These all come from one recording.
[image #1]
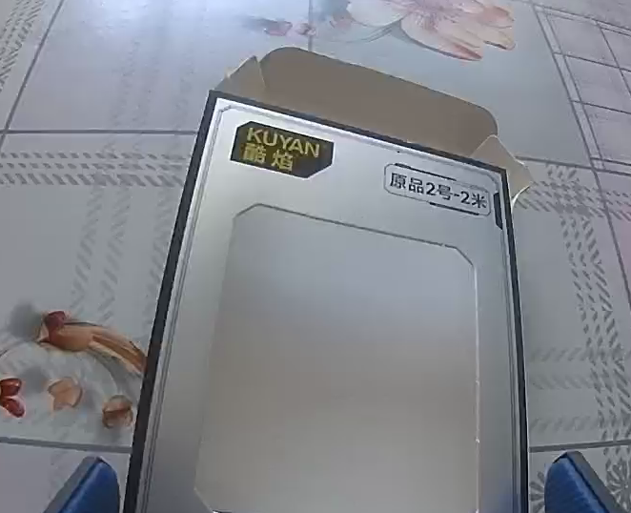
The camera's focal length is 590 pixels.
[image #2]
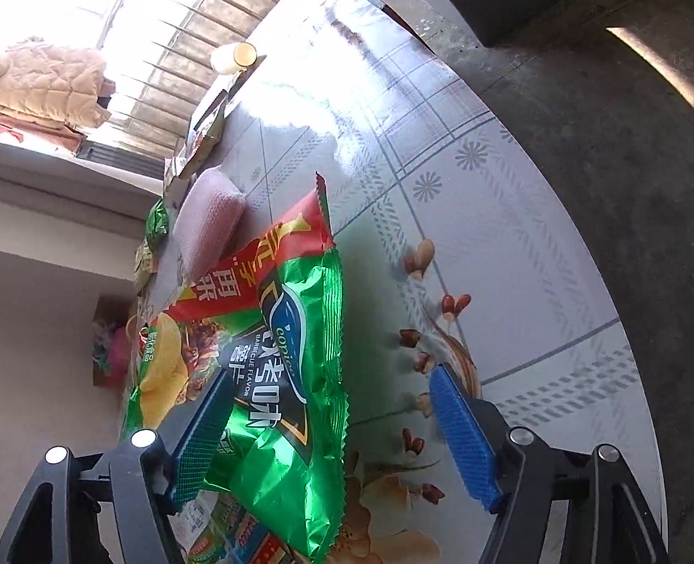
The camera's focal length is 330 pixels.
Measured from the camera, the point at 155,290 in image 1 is 15 cm away.
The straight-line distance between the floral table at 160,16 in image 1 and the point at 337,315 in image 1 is 15 cm.
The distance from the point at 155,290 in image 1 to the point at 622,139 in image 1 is 18 cm.
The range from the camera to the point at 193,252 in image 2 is 26 cm.
